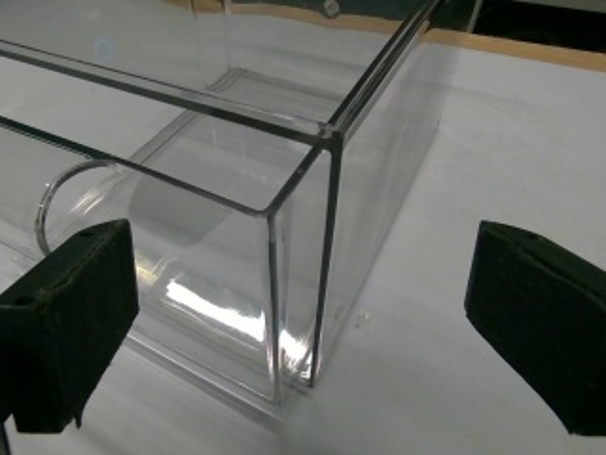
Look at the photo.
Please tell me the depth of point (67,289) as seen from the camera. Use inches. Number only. 2.5
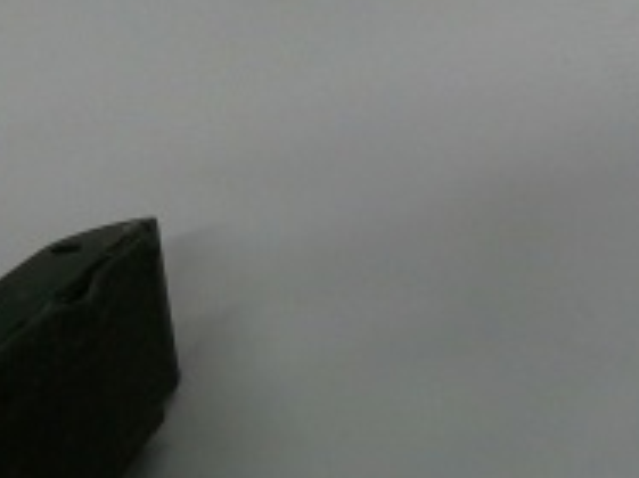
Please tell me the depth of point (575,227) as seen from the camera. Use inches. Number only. 4.3
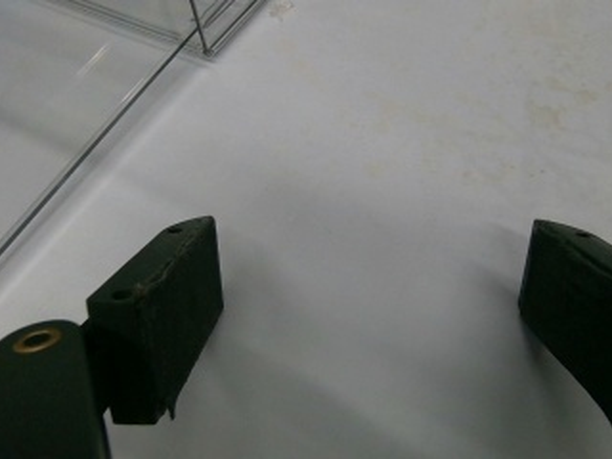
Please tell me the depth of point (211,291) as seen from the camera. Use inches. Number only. 3.5
